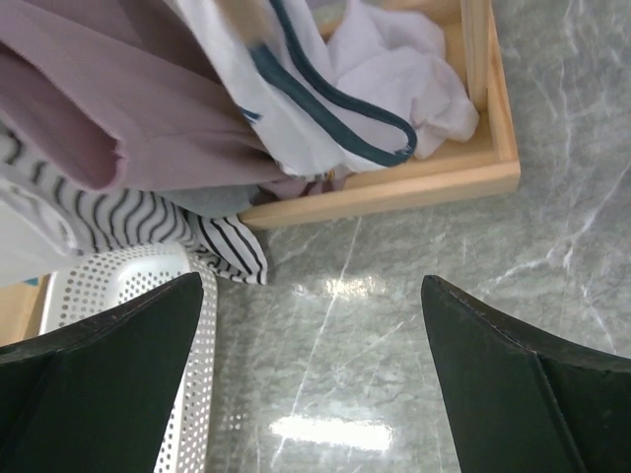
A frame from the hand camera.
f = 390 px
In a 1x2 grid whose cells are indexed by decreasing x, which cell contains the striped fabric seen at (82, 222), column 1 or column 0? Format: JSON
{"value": "column 1"}
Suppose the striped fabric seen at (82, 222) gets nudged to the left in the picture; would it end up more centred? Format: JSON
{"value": "no"}
